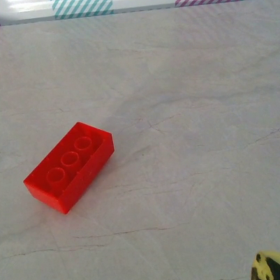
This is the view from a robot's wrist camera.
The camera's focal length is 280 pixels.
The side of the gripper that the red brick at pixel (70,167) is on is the left.
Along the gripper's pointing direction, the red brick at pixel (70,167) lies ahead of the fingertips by 9.5 centimeters.
